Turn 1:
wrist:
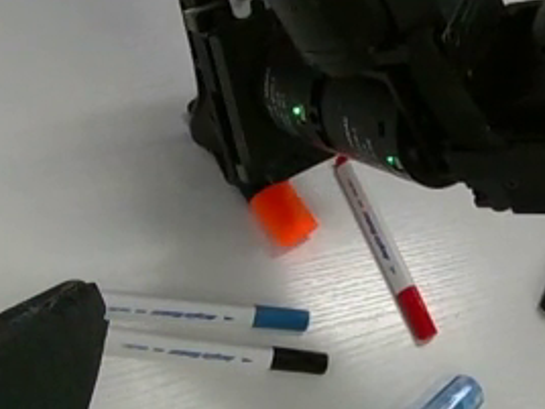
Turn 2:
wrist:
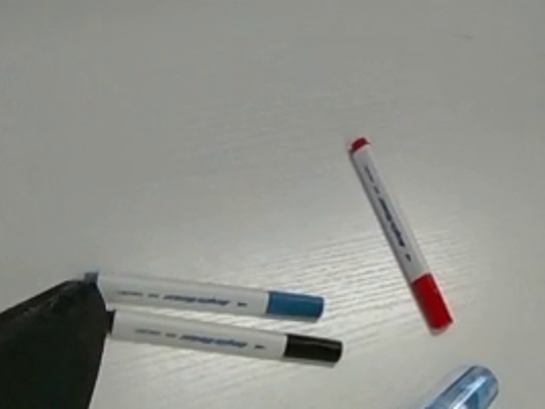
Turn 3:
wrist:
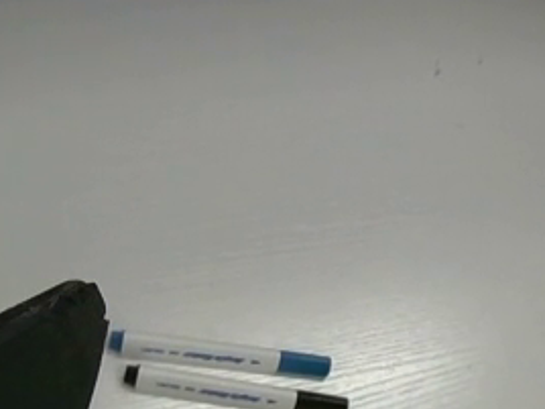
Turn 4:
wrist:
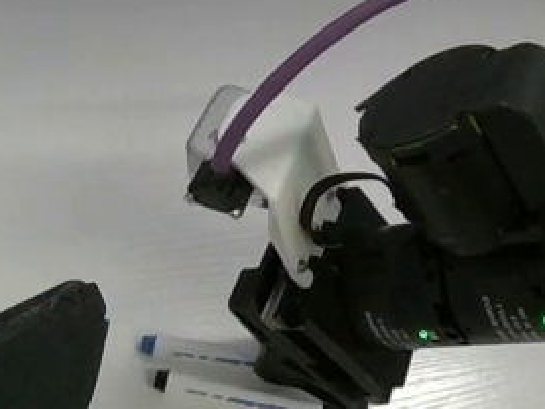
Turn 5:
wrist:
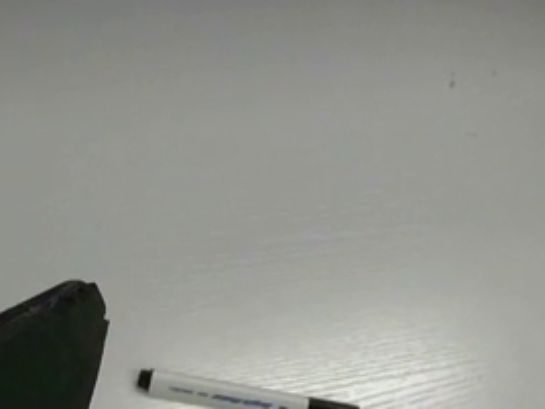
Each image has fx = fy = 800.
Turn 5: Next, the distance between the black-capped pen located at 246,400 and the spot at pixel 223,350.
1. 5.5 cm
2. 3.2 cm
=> 2. 3.2 cm
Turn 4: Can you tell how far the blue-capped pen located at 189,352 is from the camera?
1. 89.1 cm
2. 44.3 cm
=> 2. 44.3 cm
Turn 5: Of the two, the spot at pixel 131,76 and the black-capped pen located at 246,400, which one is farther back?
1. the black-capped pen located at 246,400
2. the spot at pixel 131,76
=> 2. the spot at pixel 131,76
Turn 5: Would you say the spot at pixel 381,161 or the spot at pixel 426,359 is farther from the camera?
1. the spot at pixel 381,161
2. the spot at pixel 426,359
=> 1. the spot at pixel 381,161
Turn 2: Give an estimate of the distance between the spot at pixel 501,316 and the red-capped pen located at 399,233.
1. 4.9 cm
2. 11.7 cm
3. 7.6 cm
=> 3. 7.6 cm
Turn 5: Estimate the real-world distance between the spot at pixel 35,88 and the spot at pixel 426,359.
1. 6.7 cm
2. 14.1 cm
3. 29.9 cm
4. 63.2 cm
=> 3. 29.9 cm
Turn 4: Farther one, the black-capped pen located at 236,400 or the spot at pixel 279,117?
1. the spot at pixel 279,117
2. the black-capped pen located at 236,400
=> 2. the black-capped pen located at 236,400
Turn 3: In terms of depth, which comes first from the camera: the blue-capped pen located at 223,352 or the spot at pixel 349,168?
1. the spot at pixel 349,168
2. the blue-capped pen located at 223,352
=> 2. the blue-capped pen located at 223,352
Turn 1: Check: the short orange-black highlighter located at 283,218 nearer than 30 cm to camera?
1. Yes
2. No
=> 2. No
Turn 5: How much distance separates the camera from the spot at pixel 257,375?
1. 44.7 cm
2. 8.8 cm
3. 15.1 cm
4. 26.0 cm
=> 1. 44.7 cm
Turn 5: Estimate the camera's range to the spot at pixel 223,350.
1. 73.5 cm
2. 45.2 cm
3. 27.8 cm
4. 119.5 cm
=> 2. 45.2 cm
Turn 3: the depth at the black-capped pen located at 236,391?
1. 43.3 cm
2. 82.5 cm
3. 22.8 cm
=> 1. 43.3 cm
